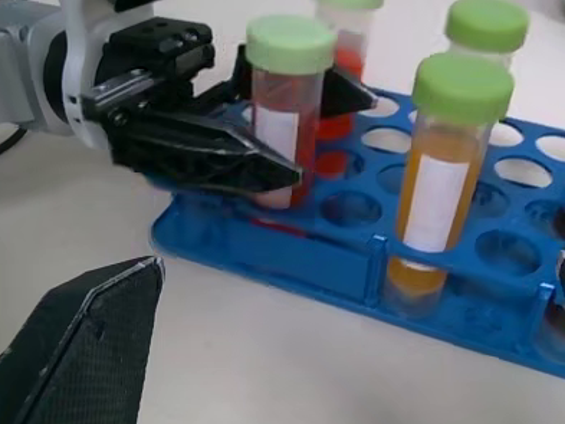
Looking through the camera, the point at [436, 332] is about 244mm away.
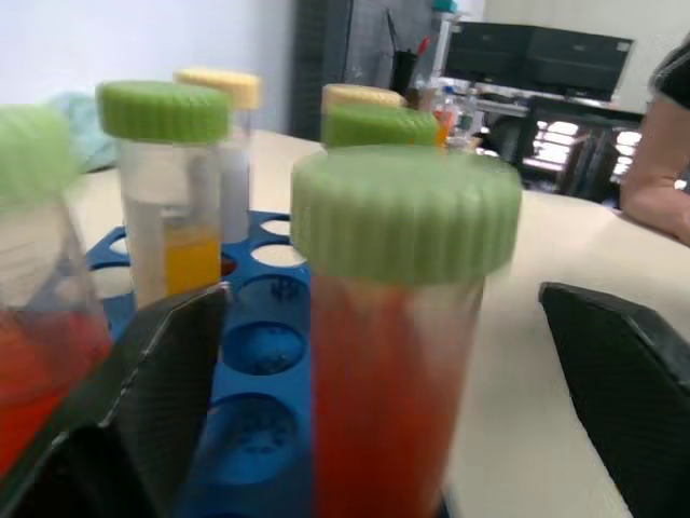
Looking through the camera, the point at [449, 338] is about 69mm away.
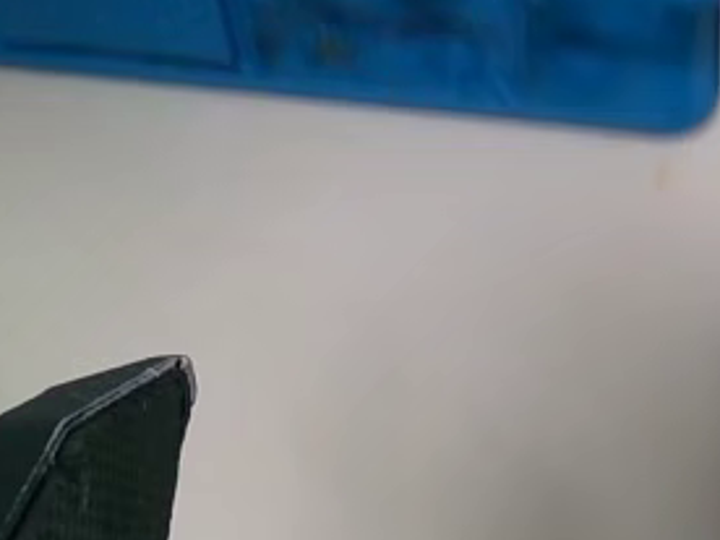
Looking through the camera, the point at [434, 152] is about 267mm away.
